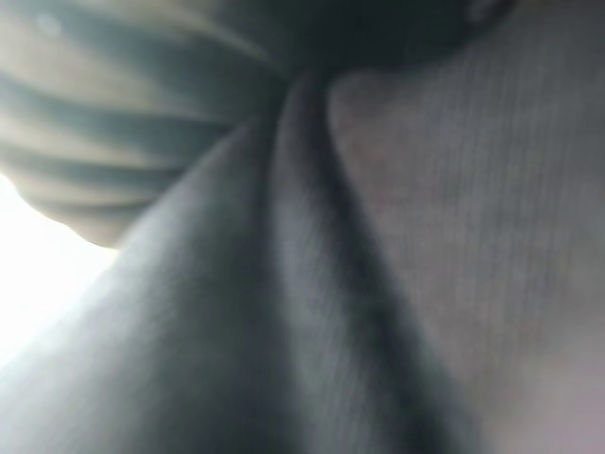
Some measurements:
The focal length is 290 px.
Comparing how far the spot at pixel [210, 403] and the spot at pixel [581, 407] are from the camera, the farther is the spot at pixel [581, 407].
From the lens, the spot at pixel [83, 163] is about 2.6 inches away.
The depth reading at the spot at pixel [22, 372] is 1.8 inches.
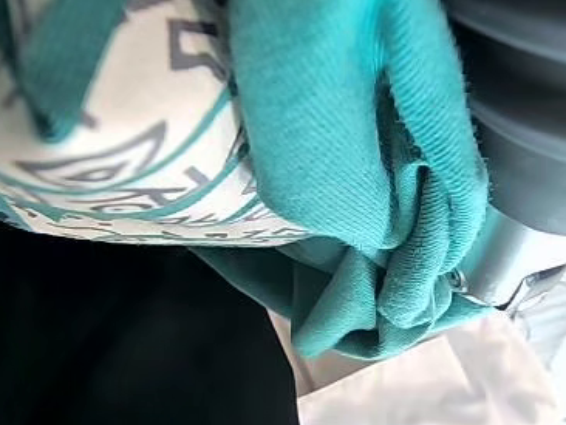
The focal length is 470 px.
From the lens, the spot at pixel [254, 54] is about 2.3 inches away.
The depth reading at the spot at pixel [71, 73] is 2.3 inches.
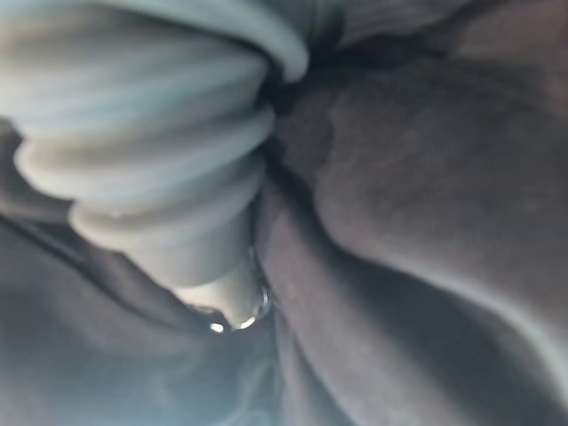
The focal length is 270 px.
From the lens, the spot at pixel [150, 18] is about 2.6 inches away.
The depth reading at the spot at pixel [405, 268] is 2.4 inches.
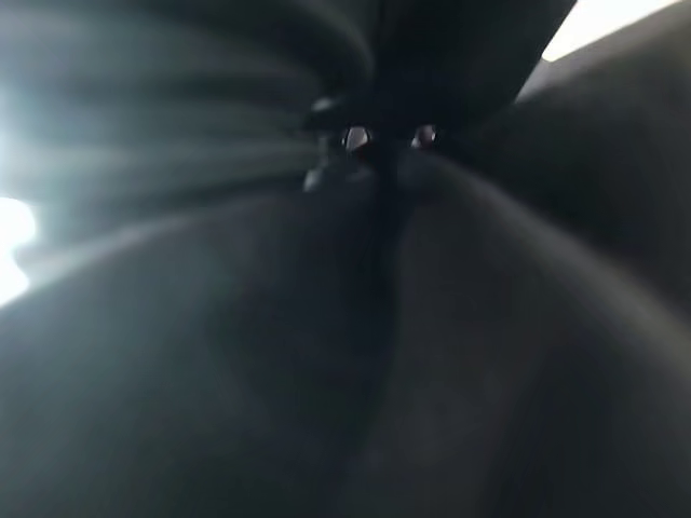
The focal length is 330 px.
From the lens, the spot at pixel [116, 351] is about 1.8 inches away.
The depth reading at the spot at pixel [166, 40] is 2.0 inches.
